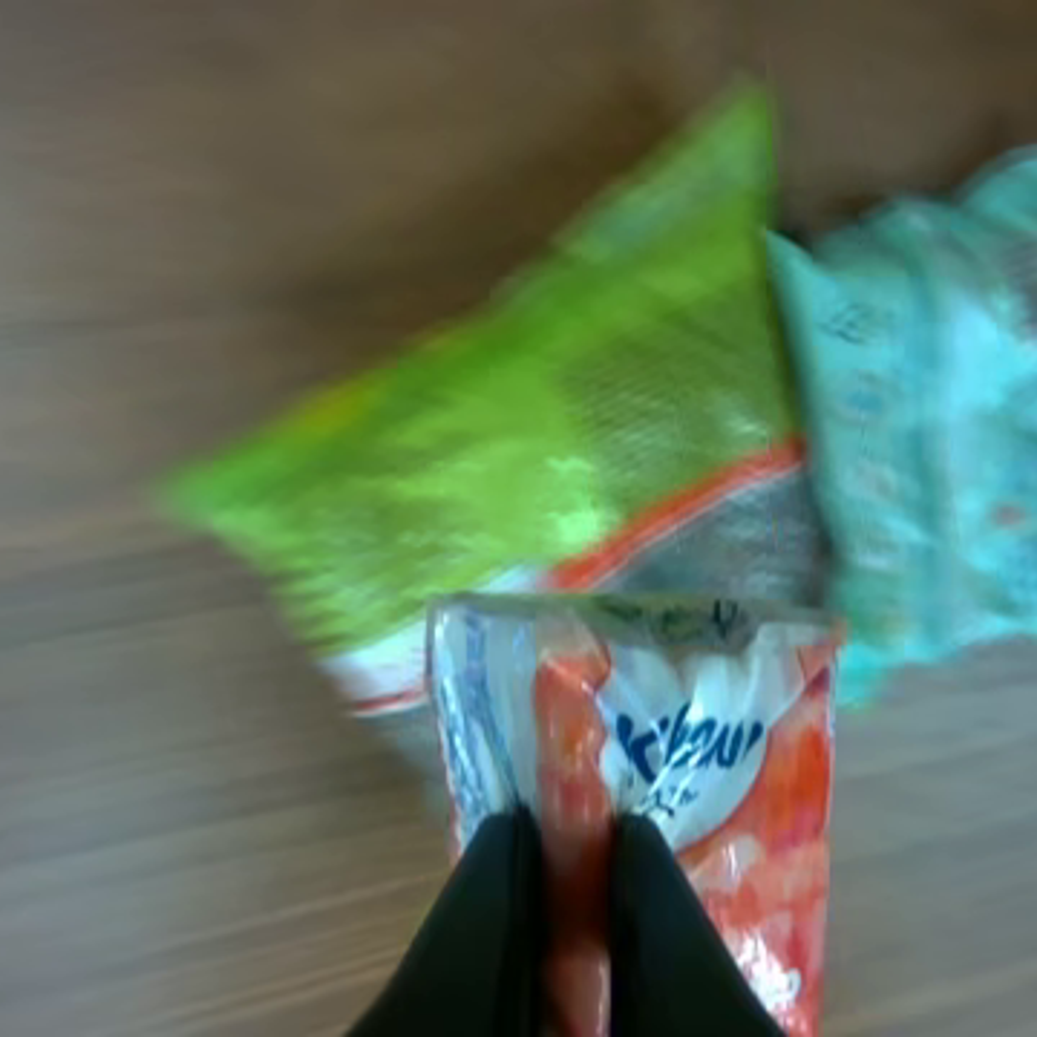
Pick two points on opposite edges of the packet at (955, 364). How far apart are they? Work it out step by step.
Actual size ≈ 11.8 cm
Opposite edges: (928, 198), (1000, 636)
Size in the image = sqrt((1000 - 928)^2 + (636 - 198)^2) = 444 px
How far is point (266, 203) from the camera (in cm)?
20.2
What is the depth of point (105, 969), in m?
0.261
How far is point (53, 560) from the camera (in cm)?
21.9
